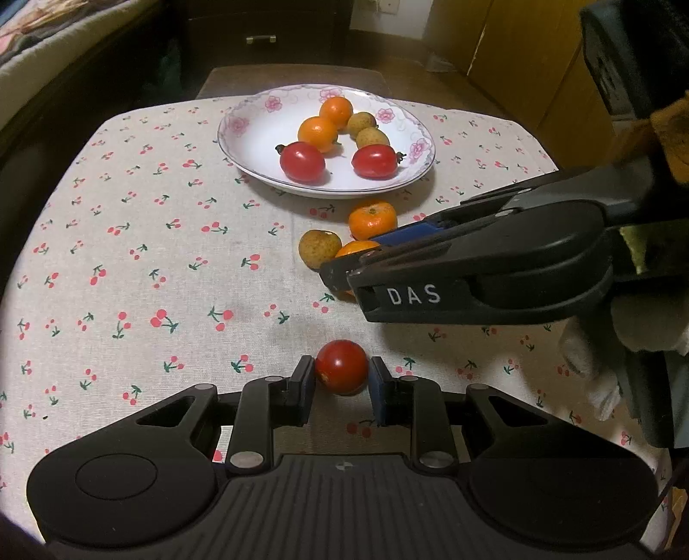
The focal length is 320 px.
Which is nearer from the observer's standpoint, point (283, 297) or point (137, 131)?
point (283, 297)

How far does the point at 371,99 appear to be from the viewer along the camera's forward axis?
0.964 feet

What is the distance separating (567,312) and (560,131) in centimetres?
87.9

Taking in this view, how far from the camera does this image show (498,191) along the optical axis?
156mm

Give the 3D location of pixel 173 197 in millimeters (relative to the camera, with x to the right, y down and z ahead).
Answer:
(-136, -74, 224)

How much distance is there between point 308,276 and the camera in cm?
20.5

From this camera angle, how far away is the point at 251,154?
0.244m

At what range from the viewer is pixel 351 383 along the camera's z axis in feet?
0.480

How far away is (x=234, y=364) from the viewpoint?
168 mm

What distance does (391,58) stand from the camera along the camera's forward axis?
117.4 cm

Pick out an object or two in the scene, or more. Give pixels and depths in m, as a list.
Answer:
- white flower-rimmed china plate [253,142]: 0.255 m
- cherry-print cloth [141,241]: 0.197 m

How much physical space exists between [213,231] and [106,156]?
181 millimetres

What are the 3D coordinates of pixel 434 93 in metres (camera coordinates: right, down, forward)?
(0.342, -0.750, 1.023)

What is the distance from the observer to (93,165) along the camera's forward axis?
232 mm

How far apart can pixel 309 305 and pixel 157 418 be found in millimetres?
126

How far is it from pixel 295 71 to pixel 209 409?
493mm

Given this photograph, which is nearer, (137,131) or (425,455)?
(425,455)

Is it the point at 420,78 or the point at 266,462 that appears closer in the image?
the point at 266,462
